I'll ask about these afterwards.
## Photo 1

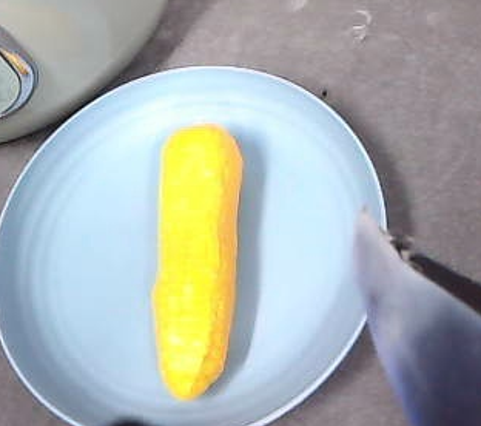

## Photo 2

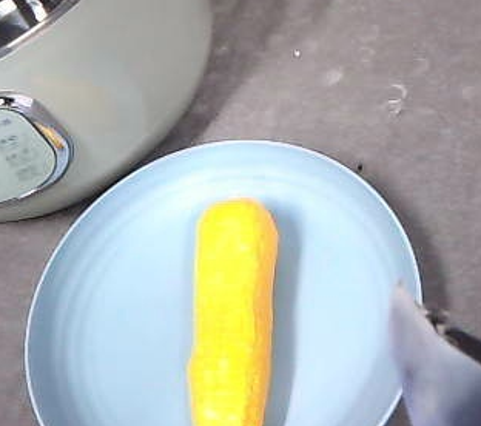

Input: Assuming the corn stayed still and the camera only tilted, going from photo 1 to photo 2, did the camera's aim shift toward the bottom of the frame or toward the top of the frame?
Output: toward the top of the frame
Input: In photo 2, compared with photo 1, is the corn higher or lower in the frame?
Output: lower
